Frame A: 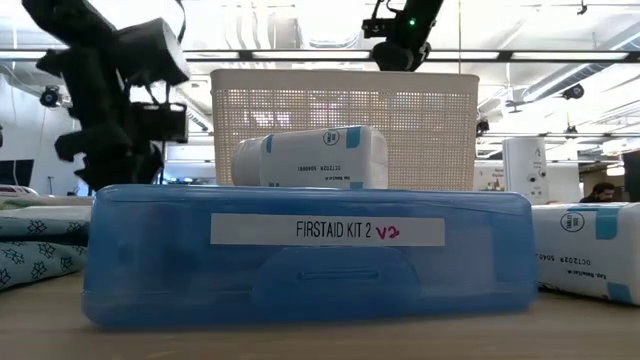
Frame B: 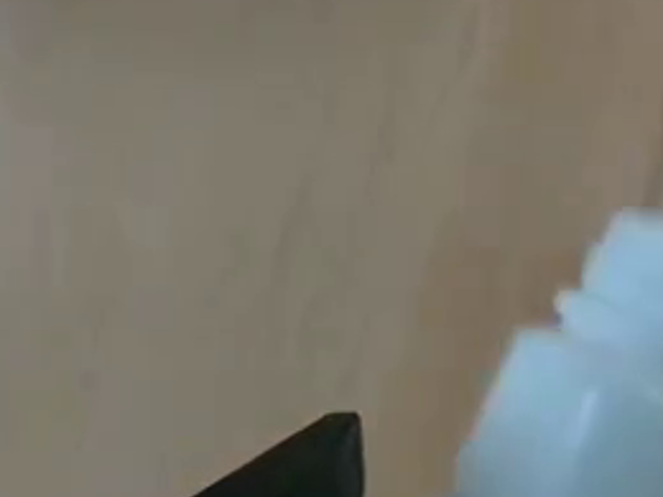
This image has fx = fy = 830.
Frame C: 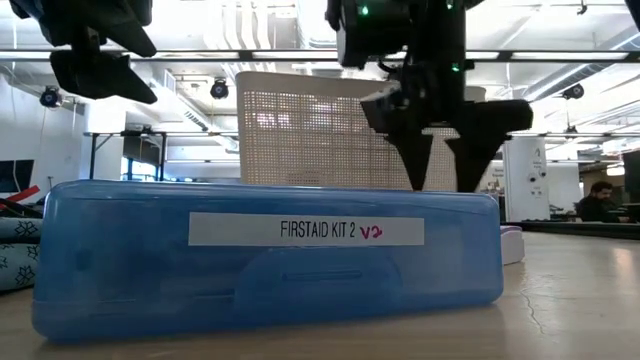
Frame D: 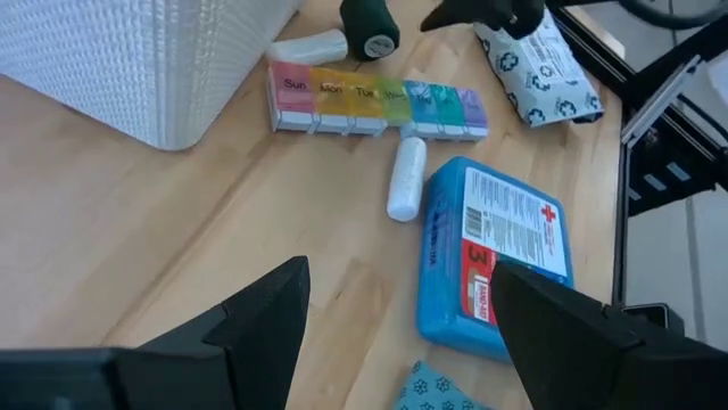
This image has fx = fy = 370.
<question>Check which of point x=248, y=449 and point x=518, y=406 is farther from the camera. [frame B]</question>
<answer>Point x=248, y=449.</answer>
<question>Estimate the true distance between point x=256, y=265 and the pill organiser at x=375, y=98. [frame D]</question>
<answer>7.0 inches.</answer>
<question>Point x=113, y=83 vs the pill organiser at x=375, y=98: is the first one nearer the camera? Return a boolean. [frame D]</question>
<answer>True</answer>
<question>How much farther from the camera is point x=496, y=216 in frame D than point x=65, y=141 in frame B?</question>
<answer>6.5 inches.</answer>
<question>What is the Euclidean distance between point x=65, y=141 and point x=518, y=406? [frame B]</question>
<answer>3.4 inches.</answer>
